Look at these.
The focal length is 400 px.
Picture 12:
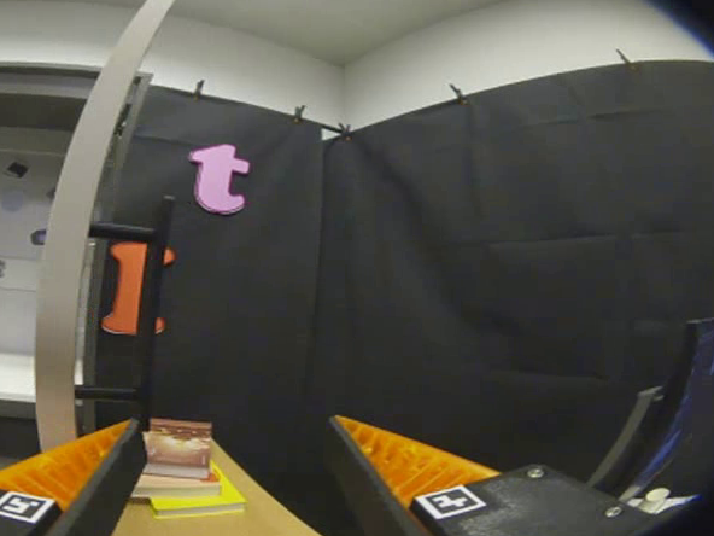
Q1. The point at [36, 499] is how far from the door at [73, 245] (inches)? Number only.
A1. 4.0

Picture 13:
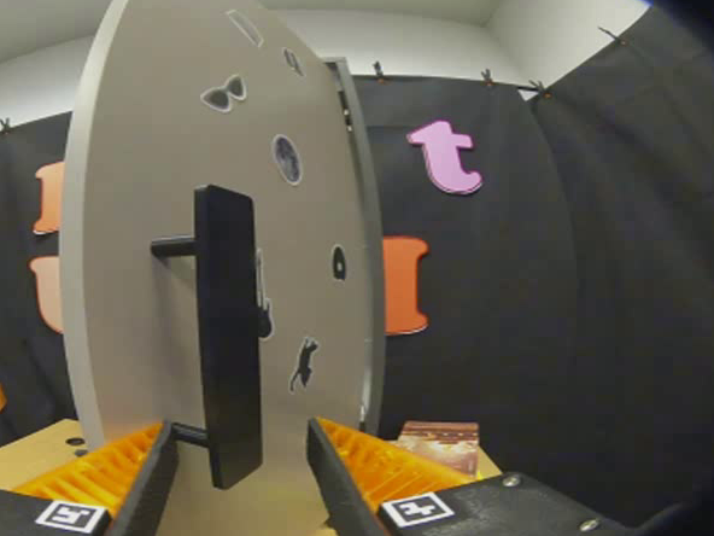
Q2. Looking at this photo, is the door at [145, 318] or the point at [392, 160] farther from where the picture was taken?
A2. point at [392, 160]

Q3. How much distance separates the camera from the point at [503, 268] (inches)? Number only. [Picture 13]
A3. 39.3

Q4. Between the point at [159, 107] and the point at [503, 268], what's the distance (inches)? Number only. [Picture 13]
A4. 39.1

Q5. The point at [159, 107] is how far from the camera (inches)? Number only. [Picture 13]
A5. 5.2

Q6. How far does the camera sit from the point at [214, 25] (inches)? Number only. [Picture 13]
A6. 7.1

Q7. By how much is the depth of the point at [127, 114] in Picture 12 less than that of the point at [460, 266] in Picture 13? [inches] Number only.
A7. 18.9

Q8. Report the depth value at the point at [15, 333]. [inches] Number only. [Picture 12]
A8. 22.2

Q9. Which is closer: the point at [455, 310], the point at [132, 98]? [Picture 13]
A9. point at [132, 98]

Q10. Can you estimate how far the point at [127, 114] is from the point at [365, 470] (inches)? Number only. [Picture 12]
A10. 26.0

